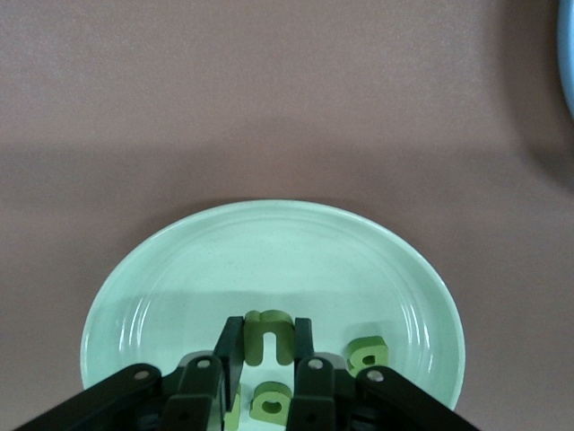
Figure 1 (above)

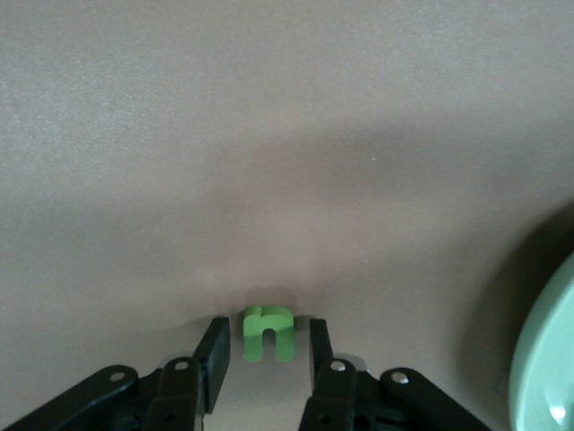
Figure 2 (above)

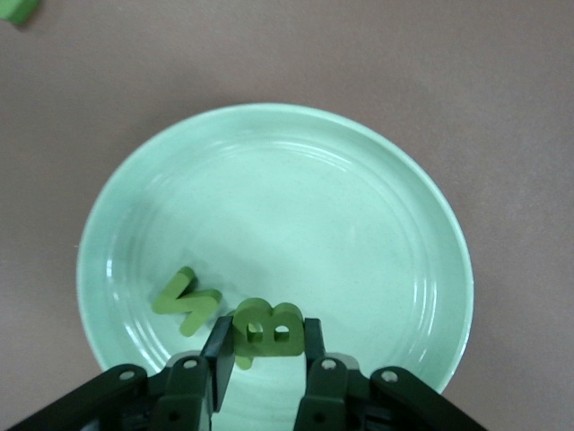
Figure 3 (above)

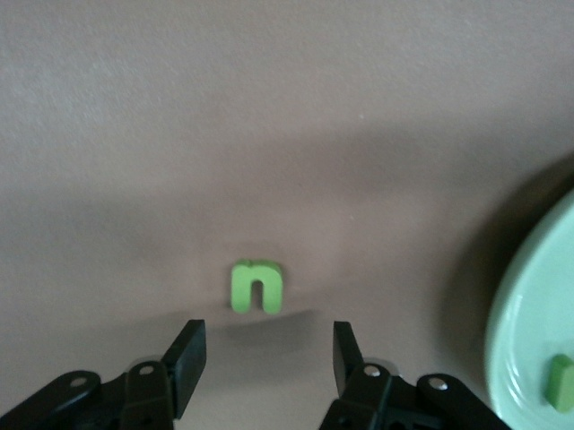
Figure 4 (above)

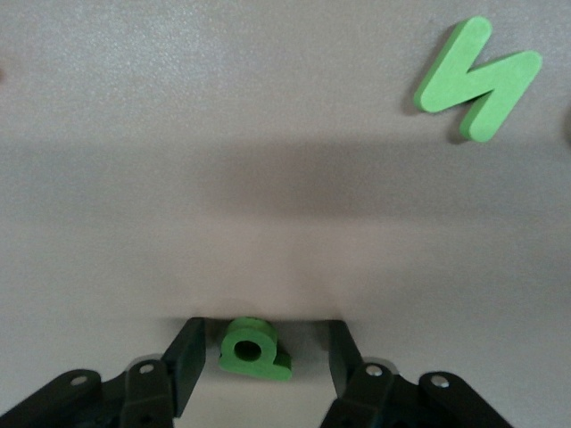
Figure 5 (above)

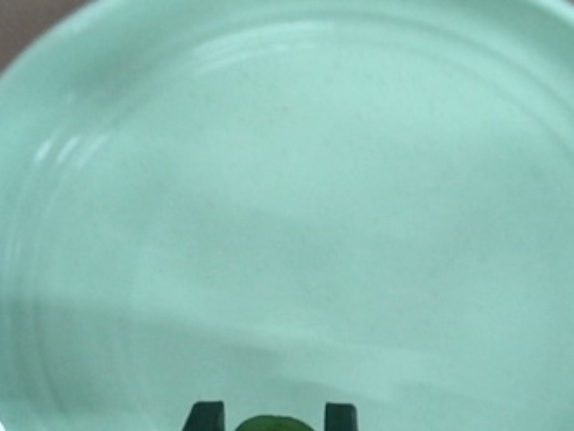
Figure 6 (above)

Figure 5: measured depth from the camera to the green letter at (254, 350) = 15.4 cm
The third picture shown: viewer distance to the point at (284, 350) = 15.0 cm
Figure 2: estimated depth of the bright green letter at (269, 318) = 15.1 cm
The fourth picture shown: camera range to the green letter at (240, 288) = 15.9 cm
